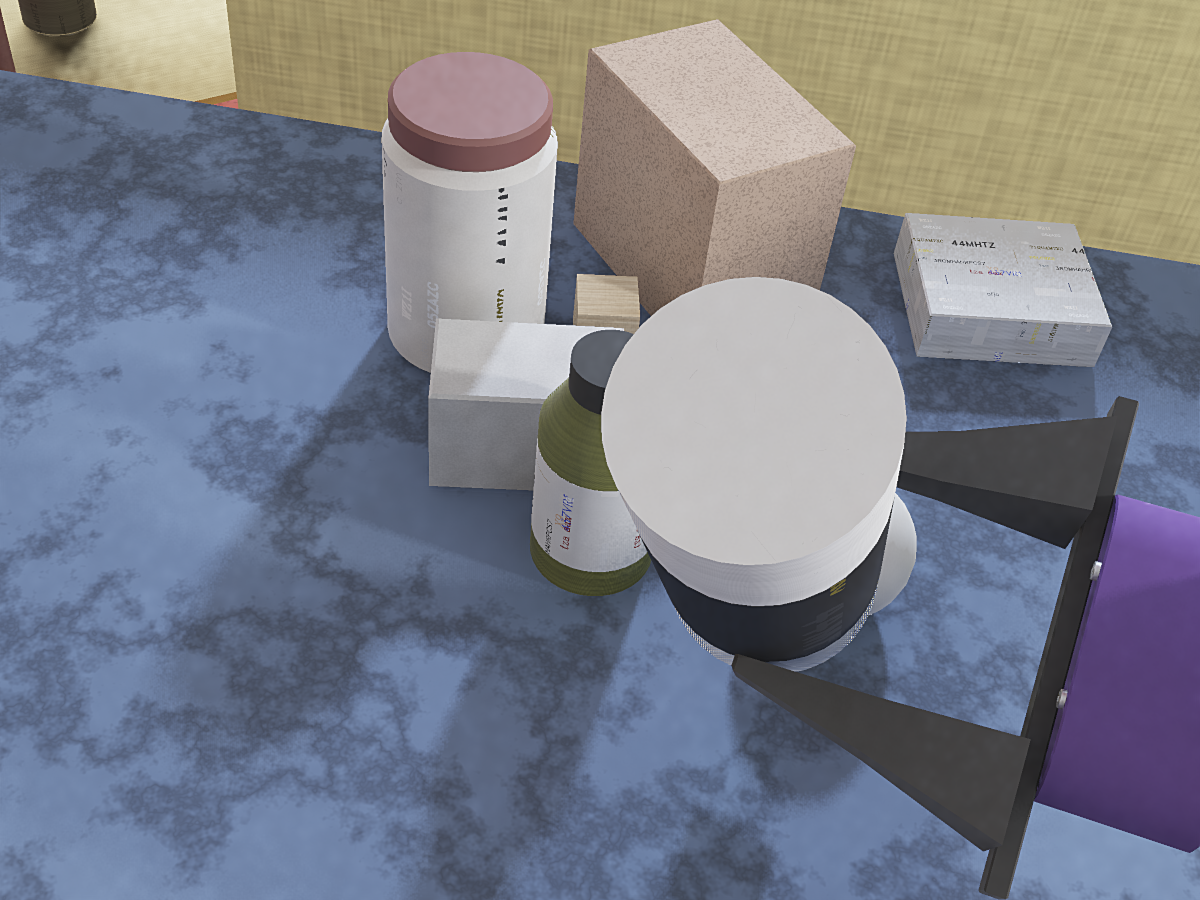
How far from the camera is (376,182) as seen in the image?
28.32 inches

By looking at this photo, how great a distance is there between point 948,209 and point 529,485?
0.68m

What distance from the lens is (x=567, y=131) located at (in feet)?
3.79

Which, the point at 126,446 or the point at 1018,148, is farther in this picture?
the point at 1018,148

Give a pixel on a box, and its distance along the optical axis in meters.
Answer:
(704,166), 0.584 meters

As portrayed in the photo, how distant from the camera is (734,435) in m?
0.28

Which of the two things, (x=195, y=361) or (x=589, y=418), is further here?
(x=195, y=361)

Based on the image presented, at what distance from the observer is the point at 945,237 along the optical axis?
0.68 meters

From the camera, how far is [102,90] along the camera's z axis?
2.473 ft

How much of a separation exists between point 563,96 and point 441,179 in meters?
0.61

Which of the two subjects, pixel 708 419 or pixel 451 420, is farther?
pixel 451 420

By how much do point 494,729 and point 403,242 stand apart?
199 mm

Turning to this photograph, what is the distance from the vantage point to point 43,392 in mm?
603

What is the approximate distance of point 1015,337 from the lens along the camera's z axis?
0.65 metres

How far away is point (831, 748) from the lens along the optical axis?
51.5 cm

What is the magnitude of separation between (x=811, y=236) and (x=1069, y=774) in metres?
0.33

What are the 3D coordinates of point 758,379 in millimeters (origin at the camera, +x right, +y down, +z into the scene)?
(32, -14, 287)

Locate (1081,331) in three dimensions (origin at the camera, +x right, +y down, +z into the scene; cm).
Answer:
(21.7, -5.3, 65.1)
